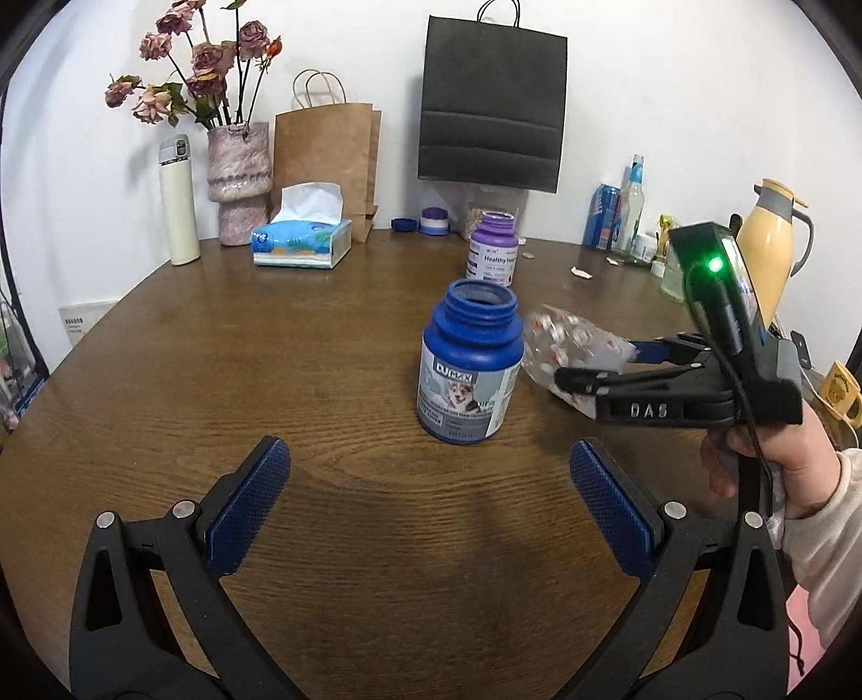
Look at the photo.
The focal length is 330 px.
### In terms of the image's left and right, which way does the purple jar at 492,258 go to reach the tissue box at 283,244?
left

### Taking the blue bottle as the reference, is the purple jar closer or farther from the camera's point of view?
farther

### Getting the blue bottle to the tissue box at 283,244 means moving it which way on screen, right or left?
left

